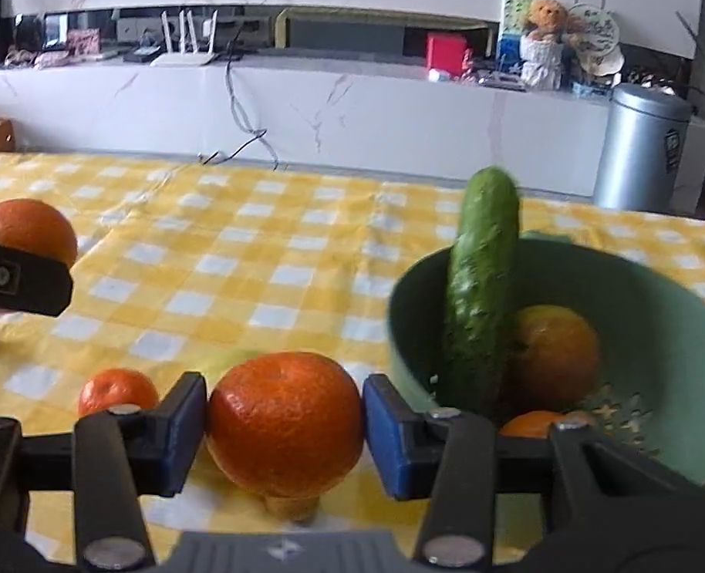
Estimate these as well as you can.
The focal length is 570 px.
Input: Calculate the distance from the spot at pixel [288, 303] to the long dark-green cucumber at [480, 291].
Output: 16.4 cm.
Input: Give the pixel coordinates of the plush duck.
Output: Can't see any plush duck.
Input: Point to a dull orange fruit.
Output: [558, 355]
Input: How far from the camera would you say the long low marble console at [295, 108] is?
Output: 172.0 cm.
